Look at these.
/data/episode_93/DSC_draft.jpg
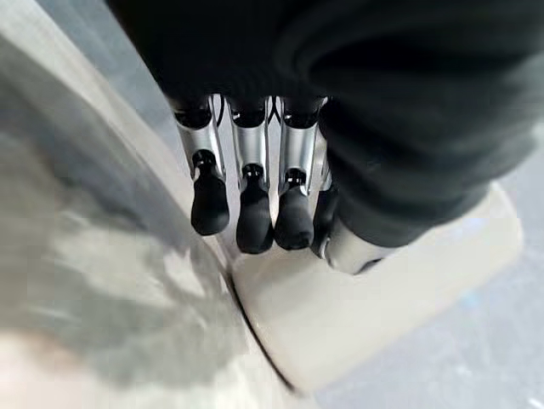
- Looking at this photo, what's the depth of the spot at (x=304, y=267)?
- 17.1 cm
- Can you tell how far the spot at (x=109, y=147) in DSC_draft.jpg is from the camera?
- 11.3 cm
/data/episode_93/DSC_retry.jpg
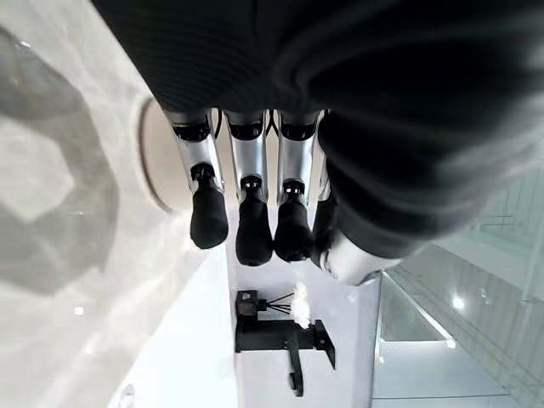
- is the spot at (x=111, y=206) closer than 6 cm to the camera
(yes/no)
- No
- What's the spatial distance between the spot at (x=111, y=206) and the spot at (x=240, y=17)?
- 12.1 cm
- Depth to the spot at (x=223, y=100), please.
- 7.4 cm
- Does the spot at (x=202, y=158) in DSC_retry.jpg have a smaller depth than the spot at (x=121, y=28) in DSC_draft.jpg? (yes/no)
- Yes
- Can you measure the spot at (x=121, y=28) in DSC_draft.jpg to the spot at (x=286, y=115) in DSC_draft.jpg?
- 22.6 cm
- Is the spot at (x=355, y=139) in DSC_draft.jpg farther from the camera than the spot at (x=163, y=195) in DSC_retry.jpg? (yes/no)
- No
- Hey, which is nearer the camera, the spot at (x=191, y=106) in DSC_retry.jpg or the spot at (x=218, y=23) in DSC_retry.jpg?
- The spot at (x=218, y=23) in DSC_retry.jpg
